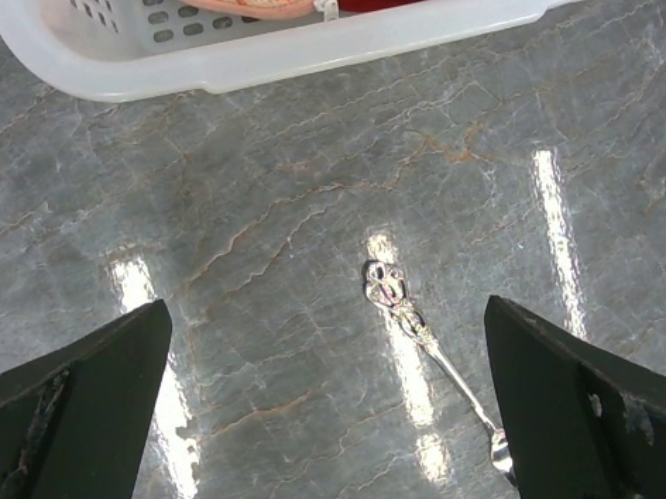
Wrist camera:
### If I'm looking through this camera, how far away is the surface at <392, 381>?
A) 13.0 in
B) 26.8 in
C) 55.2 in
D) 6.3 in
A)

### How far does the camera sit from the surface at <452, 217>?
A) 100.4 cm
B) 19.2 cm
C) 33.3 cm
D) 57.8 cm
C)

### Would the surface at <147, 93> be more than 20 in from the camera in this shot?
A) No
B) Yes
A)

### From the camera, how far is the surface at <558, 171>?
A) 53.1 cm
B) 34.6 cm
B)

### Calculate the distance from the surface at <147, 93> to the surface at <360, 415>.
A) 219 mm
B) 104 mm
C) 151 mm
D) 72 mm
A)

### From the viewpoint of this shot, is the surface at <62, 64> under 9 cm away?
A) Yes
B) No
B)

